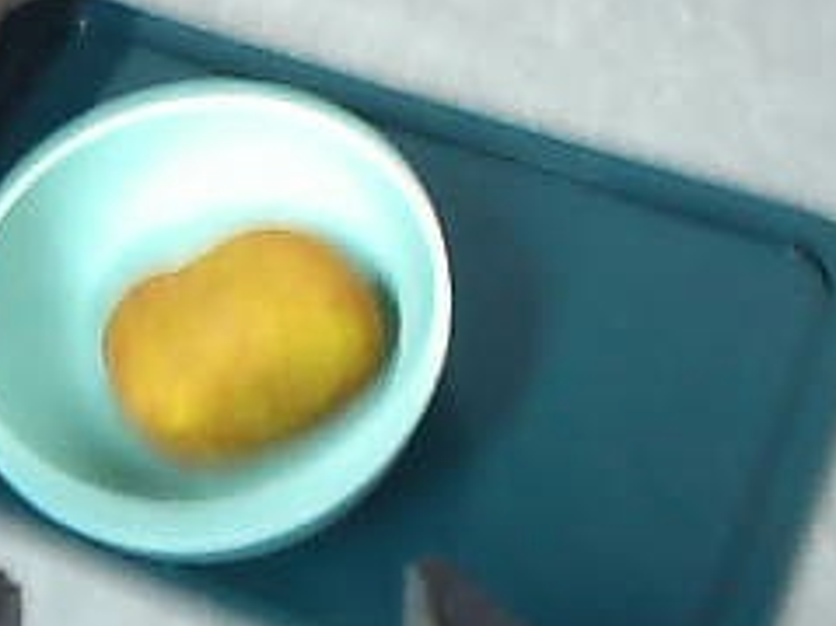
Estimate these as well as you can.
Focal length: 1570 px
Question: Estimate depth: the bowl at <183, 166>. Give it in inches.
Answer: roughly 16.5 in

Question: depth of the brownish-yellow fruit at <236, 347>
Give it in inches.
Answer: roughly 14.7 in

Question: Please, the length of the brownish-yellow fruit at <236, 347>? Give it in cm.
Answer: roughly 6.8 cm

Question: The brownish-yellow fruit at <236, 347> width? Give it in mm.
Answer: roughly 48 mm

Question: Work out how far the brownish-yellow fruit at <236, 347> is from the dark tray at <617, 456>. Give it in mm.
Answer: roughly 104 mm

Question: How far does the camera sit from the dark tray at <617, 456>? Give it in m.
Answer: roughly 0.398 m

